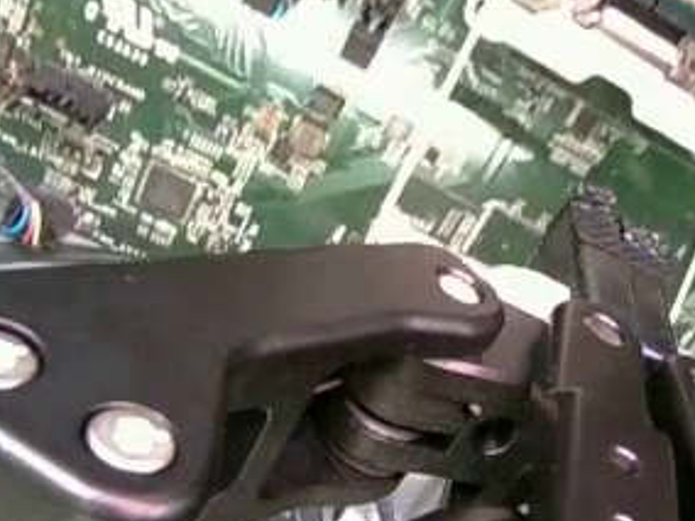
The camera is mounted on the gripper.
The estimated depth of the point at column 96, row 174 from the camera is 24 centimeters.
The point at column 270, row 106 lies at roughly 22 centimeters from the camera.
In camera coordinates, the point at column 507, row 106 has a depth of 21 centimeters.
The point at column 441, row 351 has a depth from the camera of 11 centimeters.
Out of the point at column 566, row 37 and the point at column 370, row 162, closest to the camera is the point at column 566, row 37.
Straight-line distance, the point at column 96, row 174 to the point at column 566, row 37: 11 centimeters.
Measured from the camera, the point at column 600, row 59 is 19 centimeters away.
